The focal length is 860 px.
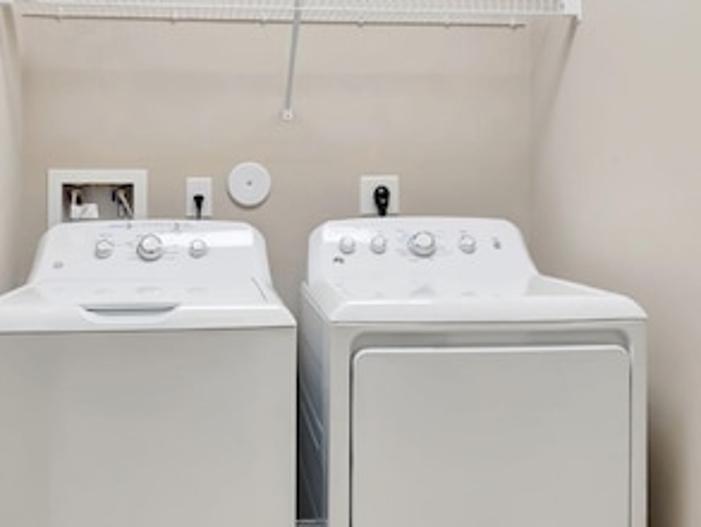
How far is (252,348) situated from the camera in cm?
153

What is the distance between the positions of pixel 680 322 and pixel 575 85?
76 cm

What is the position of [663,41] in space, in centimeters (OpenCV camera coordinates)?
(64, -45, 188)

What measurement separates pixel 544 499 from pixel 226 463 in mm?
599

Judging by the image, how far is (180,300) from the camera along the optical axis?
67.7 inches

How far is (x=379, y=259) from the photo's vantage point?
85.2 inches

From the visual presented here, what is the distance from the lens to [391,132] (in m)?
2.49

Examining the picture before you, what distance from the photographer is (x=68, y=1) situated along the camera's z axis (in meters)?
2.17

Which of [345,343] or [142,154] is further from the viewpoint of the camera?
[142,154]

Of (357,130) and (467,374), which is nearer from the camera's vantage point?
(467,374)

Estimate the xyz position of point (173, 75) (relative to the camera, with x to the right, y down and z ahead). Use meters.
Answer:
(-0.49, -0.52, 2.37)

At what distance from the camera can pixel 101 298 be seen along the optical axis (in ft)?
5.78

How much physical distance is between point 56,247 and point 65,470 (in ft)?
2.41

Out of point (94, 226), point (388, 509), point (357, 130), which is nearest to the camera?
point (388, 509)

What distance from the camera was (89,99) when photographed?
233cm

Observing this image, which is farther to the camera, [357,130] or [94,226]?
[357,130]

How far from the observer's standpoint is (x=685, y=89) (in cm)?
179

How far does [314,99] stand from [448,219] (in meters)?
0.53

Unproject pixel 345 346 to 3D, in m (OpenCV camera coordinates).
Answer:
(-0.01, 0.15, 1.59)

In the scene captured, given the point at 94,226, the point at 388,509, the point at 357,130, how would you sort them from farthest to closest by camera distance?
the point at 357,130, the point at 94,226, the point at 388,509

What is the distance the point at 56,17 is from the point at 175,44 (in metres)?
0.33

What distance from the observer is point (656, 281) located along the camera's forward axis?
74.3 inches

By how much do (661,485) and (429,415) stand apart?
602 mm
